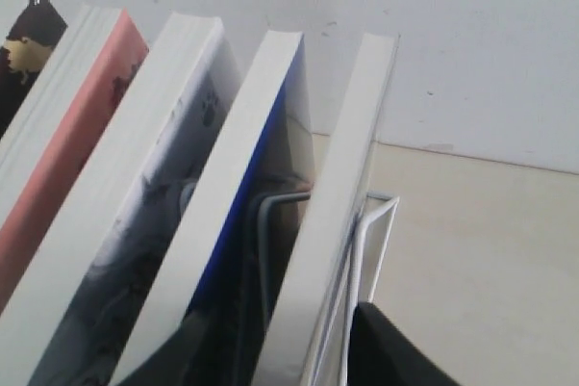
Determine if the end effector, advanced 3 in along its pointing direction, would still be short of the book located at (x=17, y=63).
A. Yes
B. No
A

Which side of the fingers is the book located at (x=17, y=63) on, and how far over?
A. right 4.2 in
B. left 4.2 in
B

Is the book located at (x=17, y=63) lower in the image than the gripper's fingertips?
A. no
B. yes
A

